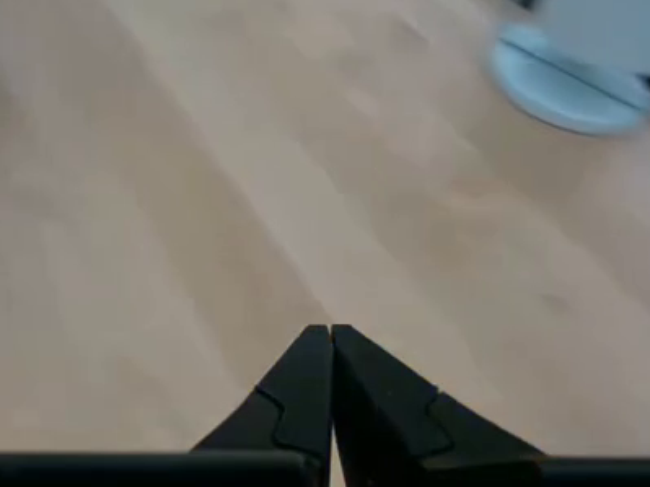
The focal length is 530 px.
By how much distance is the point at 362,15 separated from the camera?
386 mm

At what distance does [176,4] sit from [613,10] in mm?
257

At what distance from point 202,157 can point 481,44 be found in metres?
0.232

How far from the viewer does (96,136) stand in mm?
264

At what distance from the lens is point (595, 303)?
0.264 metres

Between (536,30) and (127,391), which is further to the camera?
(536,30)

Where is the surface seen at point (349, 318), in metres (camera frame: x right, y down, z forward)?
(0.010, 0.032, 0.230)

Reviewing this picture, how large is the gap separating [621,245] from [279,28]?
243 millimetres

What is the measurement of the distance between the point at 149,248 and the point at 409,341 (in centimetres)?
12.0

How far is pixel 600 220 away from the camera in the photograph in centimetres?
30.1

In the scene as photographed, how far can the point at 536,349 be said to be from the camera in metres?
0.241

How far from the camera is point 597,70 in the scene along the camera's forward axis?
0.351 m

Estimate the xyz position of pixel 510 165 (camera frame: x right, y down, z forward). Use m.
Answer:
(0.105, -0.044, 0.315)

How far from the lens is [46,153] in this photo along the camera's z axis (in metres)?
0.251

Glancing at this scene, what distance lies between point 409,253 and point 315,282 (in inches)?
2.00

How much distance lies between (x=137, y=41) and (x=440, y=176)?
19.8 centimetres

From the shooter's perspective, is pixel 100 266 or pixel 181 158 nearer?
pixel 100 266

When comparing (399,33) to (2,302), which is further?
(399,33)

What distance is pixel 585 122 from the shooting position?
0.338 metres

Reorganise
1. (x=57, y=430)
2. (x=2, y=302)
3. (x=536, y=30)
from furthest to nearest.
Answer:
(x=536, y=30) → (x=2, y=302) → (x=57, y=430)

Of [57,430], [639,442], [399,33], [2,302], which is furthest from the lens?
[399,33]

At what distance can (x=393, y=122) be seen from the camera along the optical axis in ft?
1.042

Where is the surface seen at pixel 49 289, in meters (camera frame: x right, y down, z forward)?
(-0.113, 0.019, 0.208)
